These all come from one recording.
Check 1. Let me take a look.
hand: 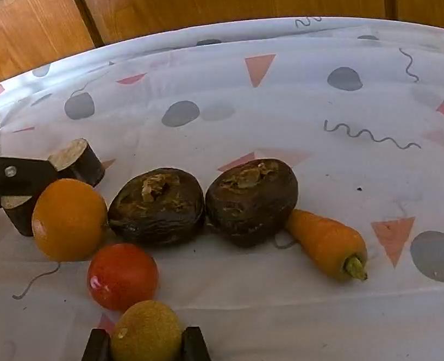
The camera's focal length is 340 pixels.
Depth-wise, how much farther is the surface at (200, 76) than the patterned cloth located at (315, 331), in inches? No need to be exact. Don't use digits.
six inches
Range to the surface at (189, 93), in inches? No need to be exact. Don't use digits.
eleven inches
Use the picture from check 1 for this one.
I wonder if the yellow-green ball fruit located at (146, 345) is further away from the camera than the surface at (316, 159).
no
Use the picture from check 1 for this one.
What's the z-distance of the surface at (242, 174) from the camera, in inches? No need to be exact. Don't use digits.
six inches
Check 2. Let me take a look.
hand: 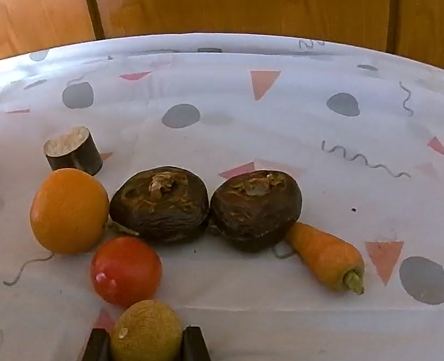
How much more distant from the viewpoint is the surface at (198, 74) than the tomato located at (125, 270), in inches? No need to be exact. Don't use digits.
six inches
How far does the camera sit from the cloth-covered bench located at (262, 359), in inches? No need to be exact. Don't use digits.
four inches
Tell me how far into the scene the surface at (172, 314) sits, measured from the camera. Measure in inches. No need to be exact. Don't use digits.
four inches
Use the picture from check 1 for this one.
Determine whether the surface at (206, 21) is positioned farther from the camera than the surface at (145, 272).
yes
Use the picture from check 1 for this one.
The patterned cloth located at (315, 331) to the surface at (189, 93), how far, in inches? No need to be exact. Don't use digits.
eight inches
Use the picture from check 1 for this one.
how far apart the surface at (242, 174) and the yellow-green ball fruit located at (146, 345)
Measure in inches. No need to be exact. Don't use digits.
three inches
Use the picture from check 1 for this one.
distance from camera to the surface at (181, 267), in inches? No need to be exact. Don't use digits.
six inches
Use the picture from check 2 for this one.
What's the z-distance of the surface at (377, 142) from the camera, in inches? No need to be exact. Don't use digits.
nine inches
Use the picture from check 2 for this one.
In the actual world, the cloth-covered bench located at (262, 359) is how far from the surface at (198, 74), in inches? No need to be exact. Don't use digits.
nine inches
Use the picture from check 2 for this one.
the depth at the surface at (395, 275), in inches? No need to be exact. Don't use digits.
six inches
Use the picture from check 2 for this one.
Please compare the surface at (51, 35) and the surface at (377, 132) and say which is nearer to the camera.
the surface at (377, 132)
